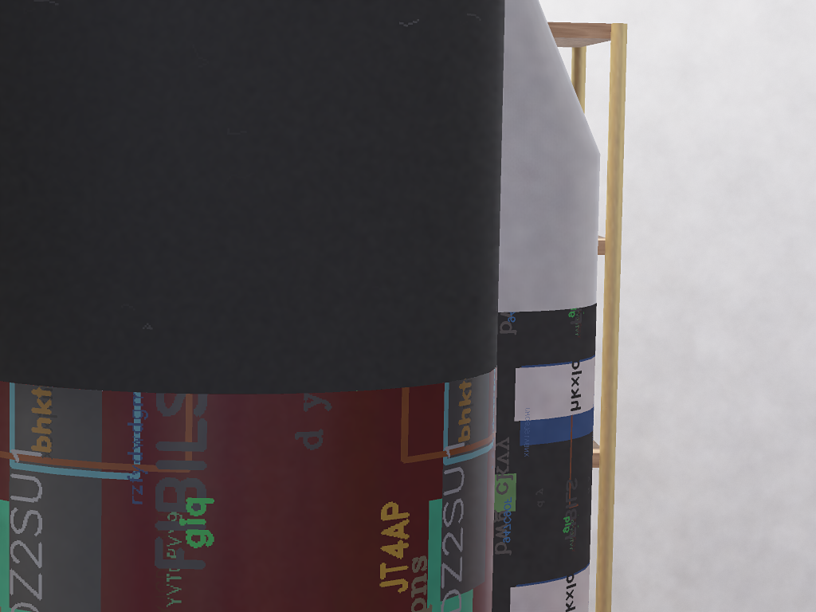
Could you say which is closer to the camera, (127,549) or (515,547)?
(127,549)

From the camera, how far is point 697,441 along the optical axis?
2.553 meters

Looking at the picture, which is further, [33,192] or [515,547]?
[515,547]

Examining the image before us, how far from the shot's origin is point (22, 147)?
29.4cm

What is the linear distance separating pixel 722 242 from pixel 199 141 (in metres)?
2.284

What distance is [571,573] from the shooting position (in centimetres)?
50.1

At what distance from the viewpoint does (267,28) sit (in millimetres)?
286

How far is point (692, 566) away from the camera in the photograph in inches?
101.02

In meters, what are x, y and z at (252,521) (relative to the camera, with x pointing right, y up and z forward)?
(-0.022, -0.030, 0.292)

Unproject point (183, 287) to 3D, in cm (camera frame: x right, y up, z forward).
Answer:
(-3.1, 0.3, 28.8)

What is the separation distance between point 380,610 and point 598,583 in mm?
1740

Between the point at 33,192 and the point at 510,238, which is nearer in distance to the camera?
the point at 33,192

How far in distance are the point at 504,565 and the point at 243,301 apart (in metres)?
0.212

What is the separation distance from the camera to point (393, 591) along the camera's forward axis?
0.991 feet

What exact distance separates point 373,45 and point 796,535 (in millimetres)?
2351

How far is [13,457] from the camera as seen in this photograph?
0.978 ft

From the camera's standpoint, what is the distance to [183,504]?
0.290m

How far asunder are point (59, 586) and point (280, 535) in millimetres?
32

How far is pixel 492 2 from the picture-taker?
314 millimetres

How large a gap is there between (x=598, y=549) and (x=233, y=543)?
5.732 feet

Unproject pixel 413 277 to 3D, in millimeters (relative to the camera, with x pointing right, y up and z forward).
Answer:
(1, 4, 300)
